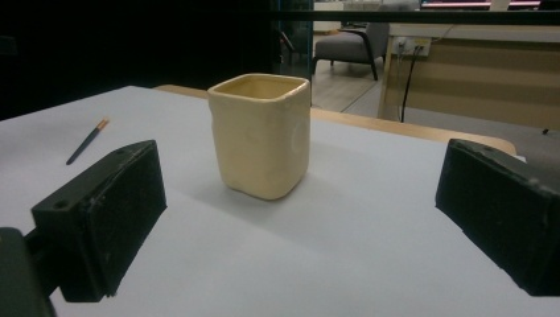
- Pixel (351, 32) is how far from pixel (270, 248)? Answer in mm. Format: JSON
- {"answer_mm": 3500}
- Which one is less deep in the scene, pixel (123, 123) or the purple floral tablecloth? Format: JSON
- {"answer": null}
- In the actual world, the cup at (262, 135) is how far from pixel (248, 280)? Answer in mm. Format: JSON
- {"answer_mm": 120}
